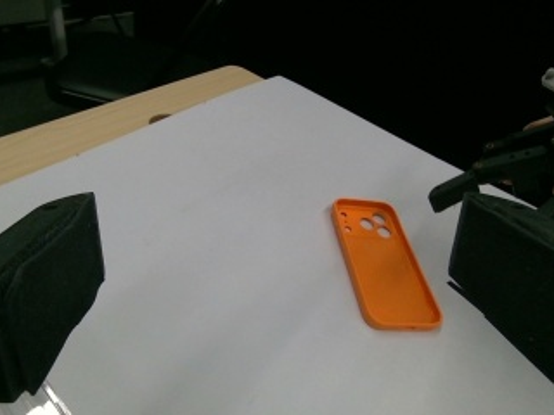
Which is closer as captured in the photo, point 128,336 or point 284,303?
point 128,336

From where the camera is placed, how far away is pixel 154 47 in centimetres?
108.6

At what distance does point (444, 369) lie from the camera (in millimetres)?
320

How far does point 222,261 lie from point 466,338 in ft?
0.759

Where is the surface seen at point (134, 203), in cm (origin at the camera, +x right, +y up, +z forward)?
(-14.2, 0.4, 36.4)

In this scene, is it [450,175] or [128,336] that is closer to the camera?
[128,336]

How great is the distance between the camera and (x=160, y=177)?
1.313 ft

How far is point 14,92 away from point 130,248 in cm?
156.0

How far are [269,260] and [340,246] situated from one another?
8.2 centimetres

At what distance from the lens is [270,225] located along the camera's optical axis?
0.390 m

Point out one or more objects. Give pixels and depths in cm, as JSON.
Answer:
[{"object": "case", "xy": [385, 263], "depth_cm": 38.9}]

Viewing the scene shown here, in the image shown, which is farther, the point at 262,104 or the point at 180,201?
the point at 262,104

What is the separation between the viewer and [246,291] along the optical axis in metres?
0.324

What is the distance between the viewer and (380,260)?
391 millimetres

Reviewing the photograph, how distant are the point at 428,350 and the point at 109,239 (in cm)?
29.4

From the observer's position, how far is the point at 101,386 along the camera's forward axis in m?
0.240

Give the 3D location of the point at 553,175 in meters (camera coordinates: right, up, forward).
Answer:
(0.215, 0.025, 0.306)

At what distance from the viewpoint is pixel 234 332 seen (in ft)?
0.962
